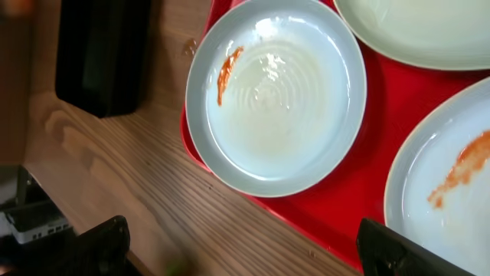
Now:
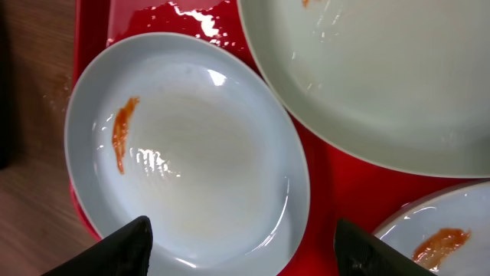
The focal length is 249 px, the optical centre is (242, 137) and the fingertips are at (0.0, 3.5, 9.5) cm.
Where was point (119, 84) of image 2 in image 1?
[231, 37]
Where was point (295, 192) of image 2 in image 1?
[353, 107]
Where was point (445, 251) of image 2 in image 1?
[487, 153]
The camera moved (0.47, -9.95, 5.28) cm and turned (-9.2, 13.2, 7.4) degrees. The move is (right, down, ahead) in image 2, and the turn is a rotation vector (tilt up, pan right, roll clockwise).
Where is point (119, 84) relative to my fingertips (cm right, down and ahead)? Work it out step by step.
Same point in image 1: (231, 37)
Lens distortion: small
Corrected for the turn = (231, 37) rotated by (9.2, -13.2, -7.4) degrees = (151, -13)
Shift in y = -13 - 84 = -97 px
Pixels from centre = -13 - 137 = -150 px
Depth = (focal length × move down - pixels from centre × move ahead) / shift = (249 × (-9.95) - (-150) × 5.28) / (-97) = (-2477.55 - (-792)) / (-97) = -1685.55 / (-97) = 17.4 cm
Right of the camera = (x - centre x) × depth / focal length = (119 - 242) × 17.4 / 249 = -8.6 cm
Down from the camera = (y - centre y) × depth / focal length = (84 - 137) × 17.4 / 249 = -3.7 cm
From the fingertips = (right, down, depth) - fingertips = (-8.6, -3.7, 17.4) - (0.0, 3.5, 9.5) = (-8.6, -7.2, 7.9) cm
Would closing now pinch that exact spot? no
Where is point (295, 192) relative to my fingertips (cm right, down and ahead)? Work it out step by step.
Same point in image 1: (353, 107)
Lens distortion: small
Corrected for the turn = (353, 107) rotated by (9.2, -13.2, -7.4) degrees = (285, 59)
Shift in y = 59 - 192 = -133 px
Pixels from centre = 59 - 137 = -78 px
Depth = (focal length × move down - pixels from centre × move ahead) / shift = (249 × (-9.95) - (-78) × 5.28) / (-133) = (-2477.55 - (-411.84)) / (-133) = -2065.71 / (-133) = 15.5 cm
Right of the camera = (x - centre x) × depth / focal length = (295 - 242) × 15.5 / 249 = 3.3 cm
Down from the camera = (y - centre y) × depth / focal length = (192 - 137) × 15.5 / 249 = 3.4 cm
From the fingertips = (right, down, depth) - fingertips = (3.3, 3.4, 15.5) - (0.0, 3.5, 9.5) = (3.3, -0.1, 6.0) cm
Would closing now pinch that exact spot? no
